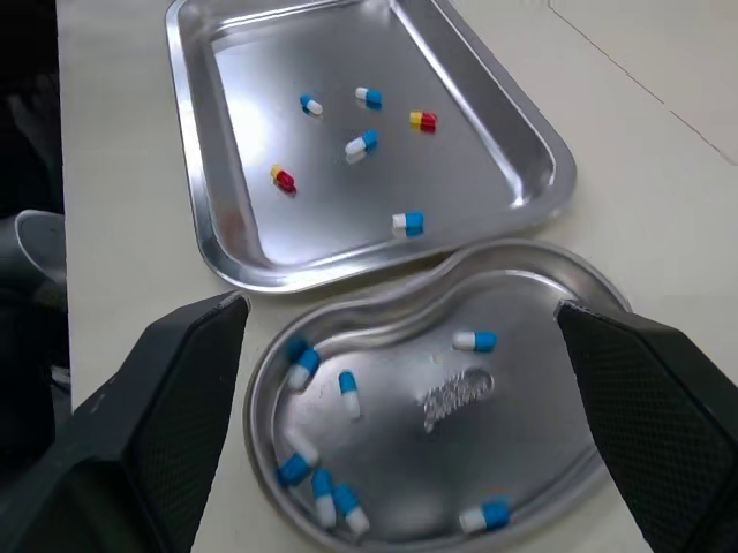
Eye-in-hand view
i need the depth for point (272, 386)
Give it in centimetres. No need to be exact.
About 20 cm.
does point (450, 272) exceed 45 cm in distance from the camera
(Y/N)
N
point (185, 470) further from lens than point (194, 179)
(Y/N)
N
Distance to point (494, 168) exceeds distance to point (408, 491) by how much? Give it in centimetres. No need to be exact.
Looks like 10 cm.
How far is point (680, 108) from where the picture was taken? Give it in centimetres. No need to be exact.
That's 30 cm.
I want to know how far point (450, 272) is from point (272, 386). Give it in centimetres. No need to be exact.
Best guess: 10 cm.
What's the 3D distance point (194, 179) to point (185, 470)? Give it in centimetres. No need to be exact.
Straight line: 21 cm.
